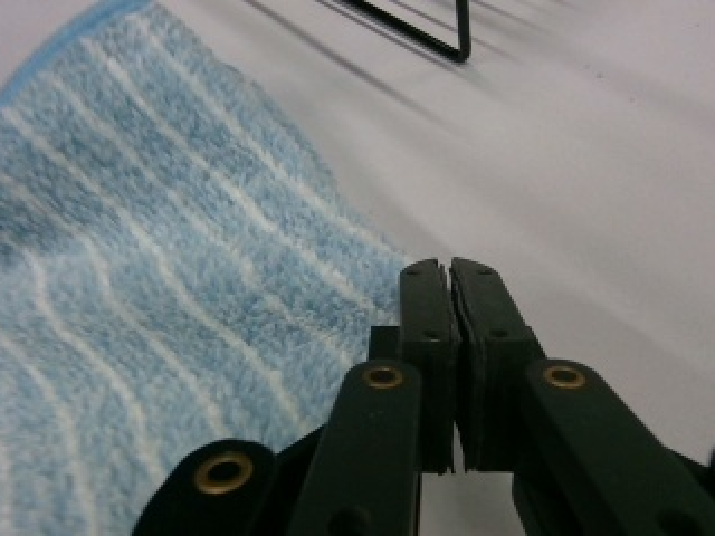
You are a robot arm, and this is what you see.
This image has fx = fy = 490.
How far are the surface at [14, 30] and the surface at [385, 374] from each other?
=> Approximately 29.2 cm
How far are the surface at [463, 242] and the surface at [637, 510] from each other?
=> Approximately 10.0 cm
How far are the surface at [441, 99] and the surface at [461, 499] from each other?
=> Approximately 12.9 cm
What's the distance to the surface at [441, 99] from the camera position?
=> Approximately 17.0 cm
Camera distance of the surface at [463, 242]?
=> Approximately 13.9 cm
What's the distance to the surface at [14, 30] from the camera position?
=> Approximately 26.0 cm
Along the optical axis, what's the offset from the surface at [385, 374] to the surface at [30, 427]?
=> Approximately 5.0 cm
